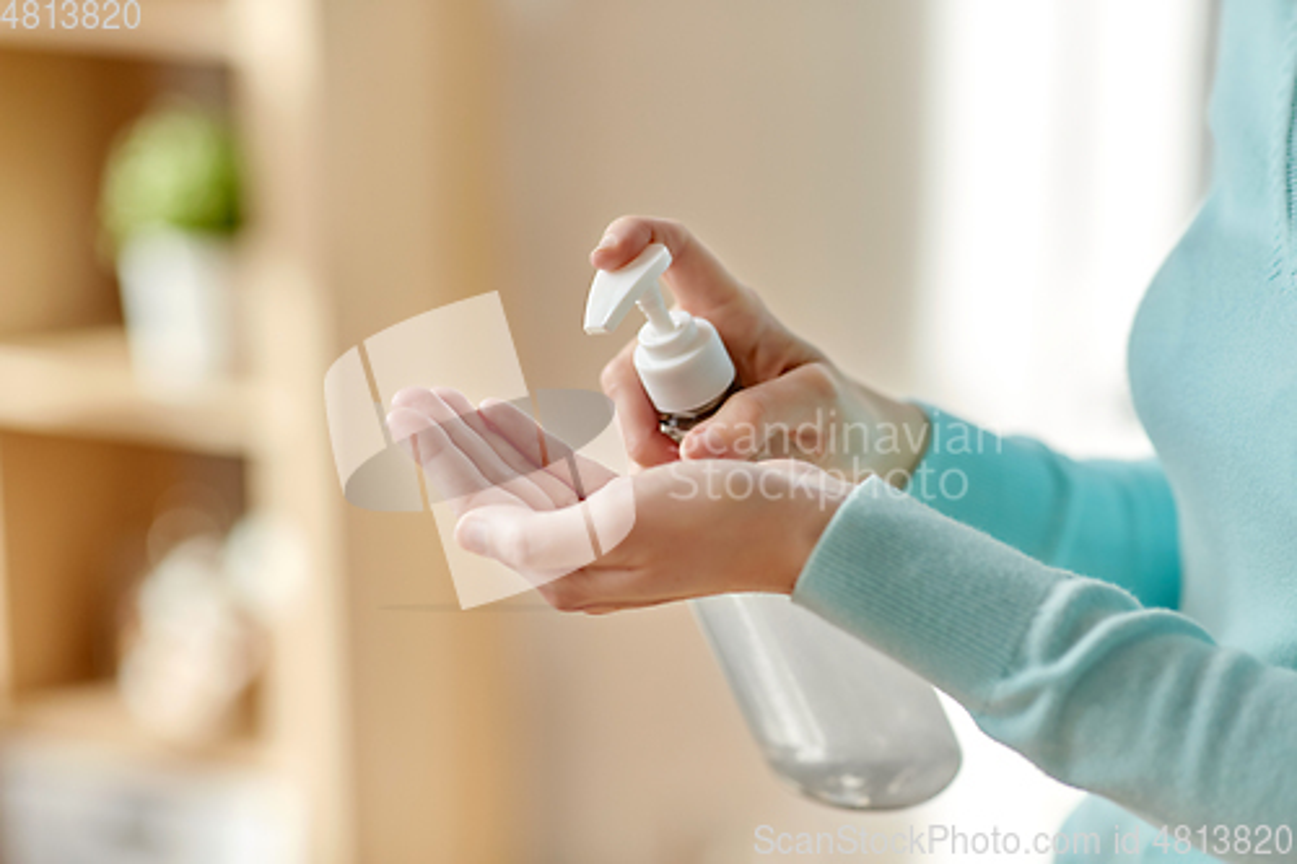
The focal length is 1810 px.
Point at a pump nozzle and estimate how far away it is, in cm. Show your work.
Location: (665, 338)
Edges: (613, 271), (712, 403)
Apparent size = sqrt((712 - 613)^2 + (403 - 271)^2) = 165 px
True size: about 5.5 cm
Depth = focal length * true size / apparent size = 1810 * 5.5 / 165 = 60.3 cm
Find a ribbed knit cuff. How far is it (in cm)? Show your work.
Location: (924, 590)
Edges: (821, 538), (1020, 639)
Apparent size = sqrt((1020 - 821)^2 + (639 - 538)^2) = 223 px
True size: about 6.6 cm
Depth = focal length * true size / apparent size = 1810 * 6.6 / 223 = 53.6 cm
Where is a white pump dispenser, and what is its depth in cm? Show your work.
Location: (763, 634)
Edges: (618, 271), (883, 805)
Apparent size = sqrt((883 - 618)^2 + (805 - 271)^2) = 596 px
True size: about 21.2 cm
Depth = focal length * true size / apparent size = 1810 * 21.2 / 596 = 64.4 cm
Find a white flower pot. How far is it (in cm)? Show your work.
Location: (177, 307)
Edges: (172, 232), (185, 390)
Apparent size = sqrt((185 - 172)^2 + (390 - 232)^2) = 159 px
True size: about 10.1 cm
Depth = focal length * true size / apparent size = 1810 * 10.1 / 159 = 115.0 cm
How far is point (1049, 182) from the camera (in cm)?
101.3
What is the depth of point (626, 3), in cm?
113.2
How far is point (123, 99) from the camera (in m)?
1.318
